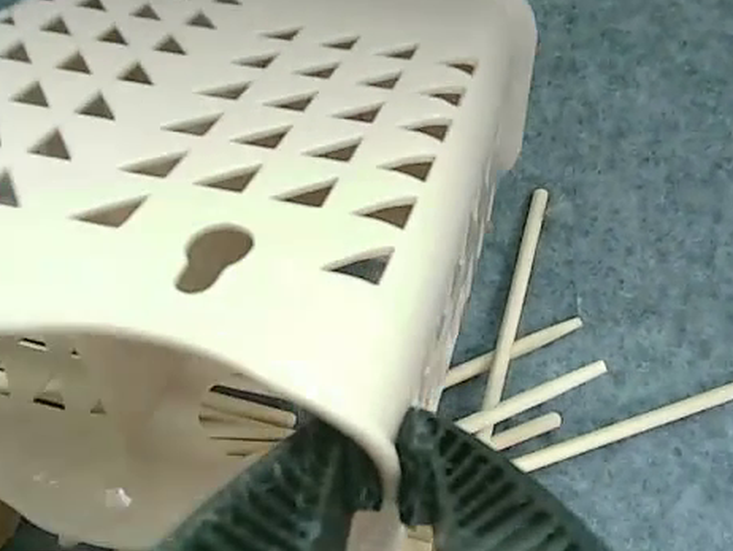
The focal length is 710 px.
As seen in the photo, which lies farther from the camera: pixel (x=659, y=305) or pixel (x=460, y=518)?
pixel (x=659, y=305)
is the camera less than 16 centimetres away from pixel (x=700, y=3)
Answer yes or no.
no
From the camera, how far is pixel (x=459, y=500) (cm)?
approximately 9.9 centimetres
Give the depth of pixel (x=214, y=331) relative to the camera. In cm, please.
approximately 11.0 centimetres
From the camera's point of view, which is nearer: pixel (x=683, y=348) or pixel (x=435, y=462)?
pixel (x=435, y=462)
